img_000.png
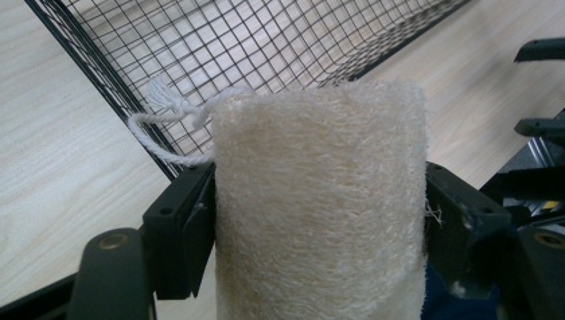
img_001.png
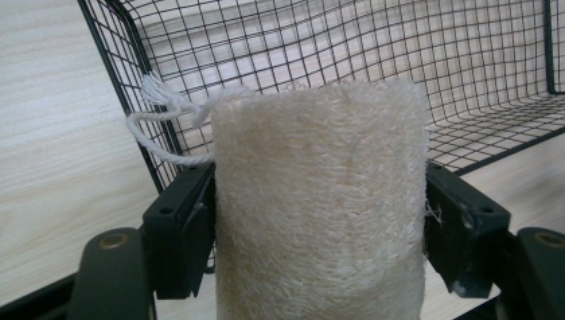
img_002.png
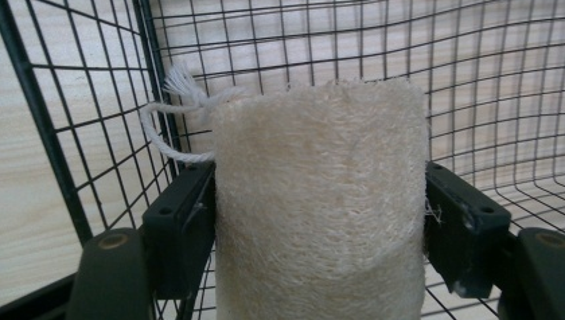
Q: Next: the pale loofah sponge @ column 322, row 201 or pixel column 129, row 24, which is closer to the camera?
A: pale loofah sponge @ column 322, row 201
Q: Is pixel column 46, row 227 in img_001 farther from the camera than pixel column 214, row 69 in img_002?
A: yep
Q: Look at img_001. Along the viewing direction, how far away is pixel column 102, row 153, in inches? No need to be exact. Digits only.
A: 8
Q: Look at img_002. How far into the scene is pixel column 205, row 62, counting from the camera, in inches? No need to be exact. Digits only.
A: 5
